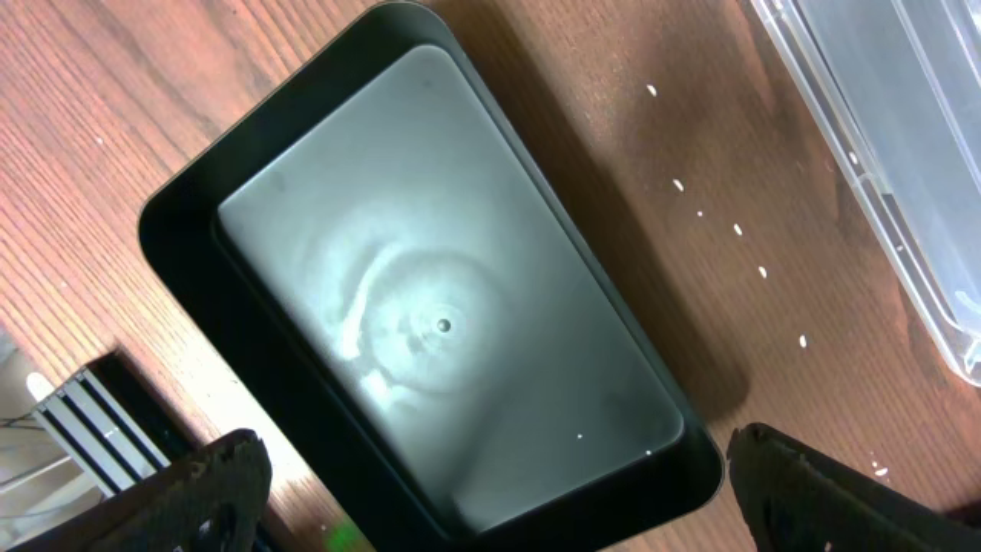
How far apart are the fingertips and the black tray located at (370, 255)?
Roughly 0.193 m
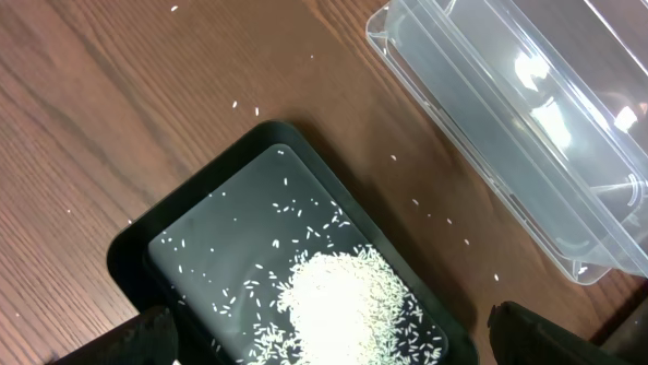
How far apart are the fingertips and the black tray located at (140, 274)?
Roughly 0.269 m
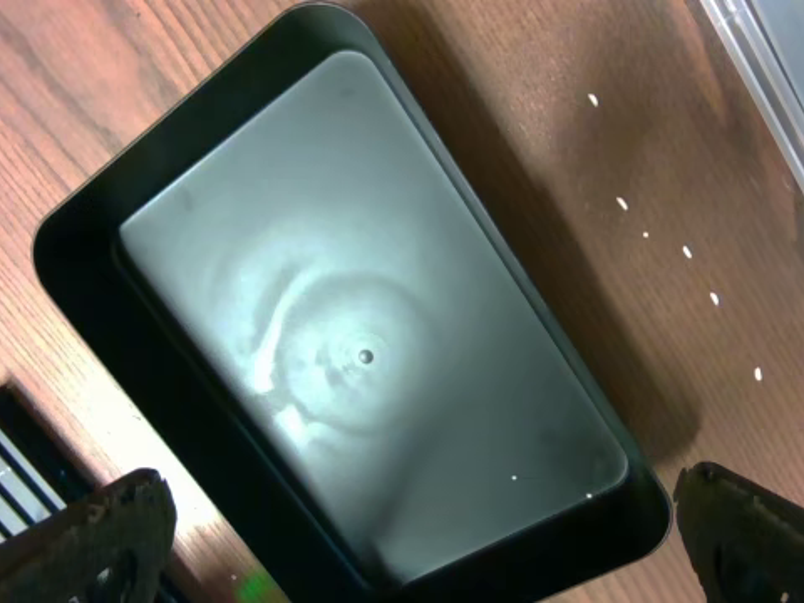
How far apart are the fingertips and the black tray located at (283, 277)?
Roughly 0.193 m
